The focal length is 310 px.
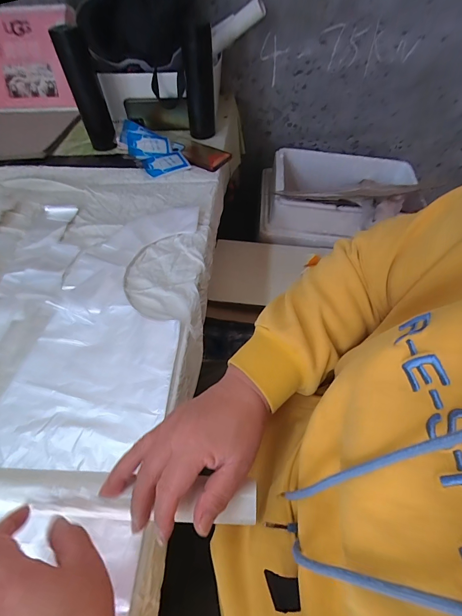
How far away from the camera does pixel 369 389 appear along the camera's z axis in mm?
206

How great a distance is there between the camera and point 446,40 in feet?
2.282

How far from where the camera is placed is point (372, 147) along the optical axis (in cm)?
95.2

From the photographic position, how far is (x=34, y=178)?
0.639 metres

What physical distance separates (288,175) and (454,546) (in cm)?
98.9

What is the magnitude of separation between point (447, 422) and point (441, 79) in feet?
3.254

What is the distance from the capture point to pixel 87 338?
42.9 centimetres

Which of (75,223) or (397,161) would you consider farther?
(397,161)

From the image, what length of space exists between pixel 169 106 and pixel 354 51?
0.454m

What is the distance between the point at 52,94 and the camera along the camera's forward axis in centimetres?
83.3

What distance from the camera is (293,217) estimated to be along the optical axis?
855 millimetres

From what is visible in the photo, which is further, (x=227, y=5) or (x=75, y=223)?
(x=227, y=5)

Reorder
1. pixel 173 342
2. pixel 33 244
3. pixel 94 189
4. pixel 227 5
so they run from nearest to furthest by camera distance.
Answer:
pixel 173 342
pixel 33 244
pixel 94 189
pixel 227 5

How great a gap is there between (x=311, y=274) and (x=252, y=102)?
2.503ft

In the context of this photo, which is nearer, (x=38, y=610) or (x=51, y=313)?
(x=38, y=610)

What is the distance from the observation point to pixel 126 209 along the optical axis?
1.949 ft

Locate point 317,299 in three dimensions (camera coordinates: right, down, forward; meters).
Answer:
(0.087, -0.008, 0.314)

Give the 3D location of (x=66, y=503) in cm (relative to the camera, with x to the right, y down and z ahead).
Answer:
(-15.3, 18.2, 29.2)

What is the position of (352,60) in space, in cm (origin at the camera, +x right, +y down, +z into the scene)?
(29.7, -60.6, 76.9)

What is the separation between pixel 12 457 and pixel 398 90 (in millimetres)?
1121

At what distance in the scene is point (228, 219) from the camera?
1.232 metres

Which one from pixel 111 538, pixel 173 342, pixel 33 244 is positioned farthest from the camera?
pixel 33 244

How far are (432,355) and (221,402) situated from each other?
0.183 m
